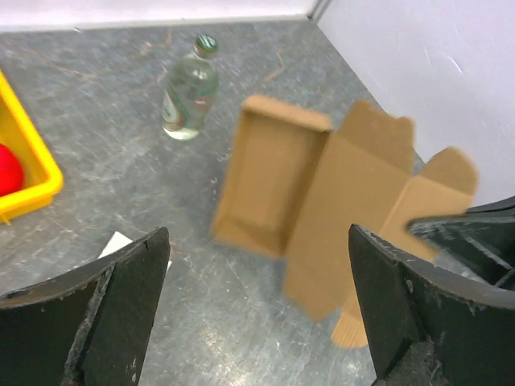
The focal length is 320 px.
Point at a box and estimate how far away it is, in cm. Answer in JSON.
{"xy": [301, 181], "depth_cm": 37.4}
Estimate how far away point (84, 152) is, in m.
0.42
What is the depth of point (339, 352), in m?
0.45
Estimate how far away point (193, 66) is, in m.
0.39
